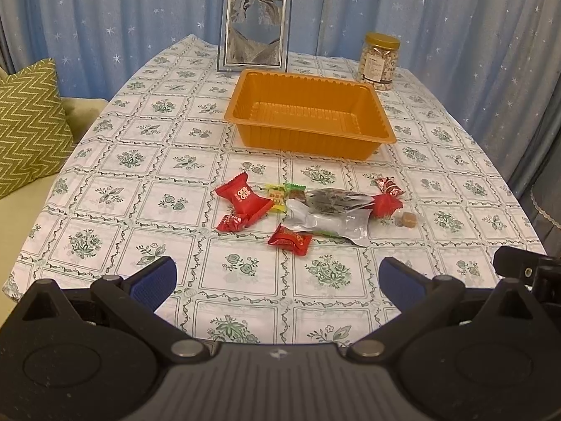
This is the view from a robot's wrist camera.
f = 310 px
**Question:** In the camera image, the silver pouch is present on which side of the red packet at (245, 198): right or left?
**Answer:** right

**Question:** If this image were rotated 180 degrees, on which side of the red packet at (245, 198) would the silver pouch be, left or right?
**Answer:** left

